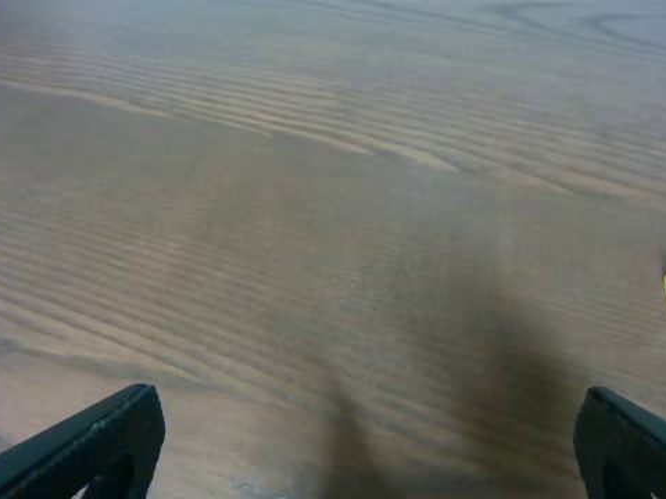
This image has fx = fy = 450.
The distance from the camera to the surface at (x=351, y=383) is 21.5 cm.
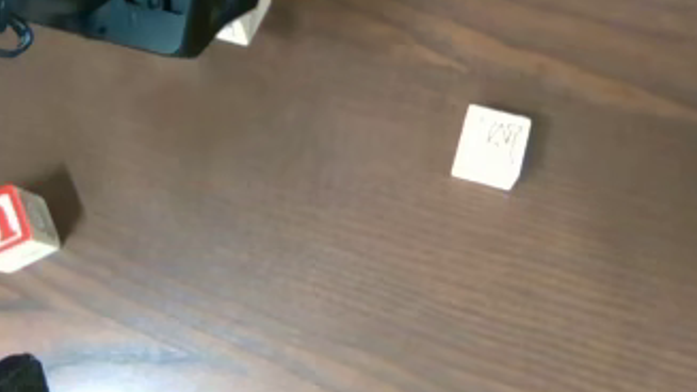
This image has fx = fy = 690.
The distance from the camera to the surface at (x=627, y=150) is 34.5 cm.
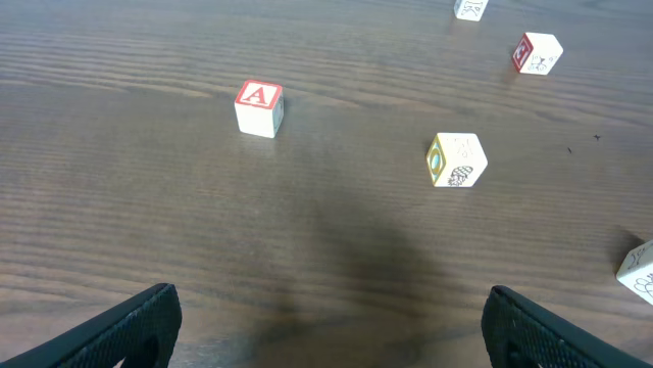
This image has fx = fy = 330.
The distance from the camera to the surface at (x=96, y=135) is 26.0 cm.
